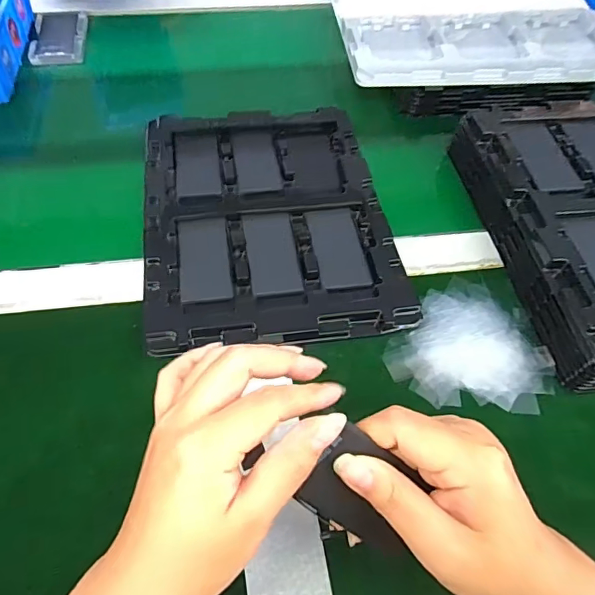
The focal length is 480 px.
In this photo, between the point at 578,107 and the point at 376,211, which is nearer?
the point at 376,211

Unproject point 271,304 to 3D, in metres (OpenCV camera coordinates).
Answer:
(-0.022, 0.005, 0.387)

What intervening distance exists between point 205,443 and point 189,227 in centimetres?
26.4

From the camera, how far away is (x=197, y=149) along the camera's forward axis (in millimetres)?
478

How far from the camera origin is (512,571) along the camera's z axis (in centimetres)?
21.3

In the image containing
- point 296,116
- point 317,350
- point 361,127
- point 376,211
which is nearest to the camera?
point 317,350

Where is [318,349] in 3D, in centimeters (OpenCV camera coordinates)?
(1.5, 3.9, 37.4)

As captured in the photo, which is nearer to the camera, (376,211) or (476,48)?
(376,211)

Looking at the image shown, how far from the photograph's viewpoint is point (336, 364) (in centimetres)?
37.4

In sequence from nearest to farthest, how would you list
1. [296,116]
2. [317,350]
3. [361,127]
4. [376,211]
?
[317,350] < [376,211] < [296,116] < [361,127]

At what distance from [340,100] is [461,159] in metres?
0.180

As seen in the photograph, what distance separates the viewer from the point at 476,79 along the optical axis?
522 millimetres

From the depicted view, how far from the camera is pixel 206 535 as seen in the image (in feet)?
0.640

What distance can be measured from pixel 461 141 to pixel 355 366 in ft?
0.866

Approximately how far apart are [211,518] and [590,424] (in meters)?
0.301

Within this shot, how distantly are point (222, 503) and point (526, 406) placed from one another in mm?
268

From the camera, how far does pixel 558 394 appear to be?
1.236 ft

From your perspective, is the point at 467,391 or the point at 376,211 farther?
the point at 376,211

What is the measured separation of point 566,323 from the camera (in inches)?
14.69

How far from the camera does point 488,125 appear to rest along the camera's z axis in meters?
0.466

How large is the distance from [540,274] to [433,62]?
0.278m

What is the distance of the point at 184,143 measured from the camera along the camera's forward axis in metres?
0.480

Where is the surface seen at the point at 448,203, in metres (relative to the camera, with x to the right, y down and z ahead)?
(0.172, -0.110, 0.560)
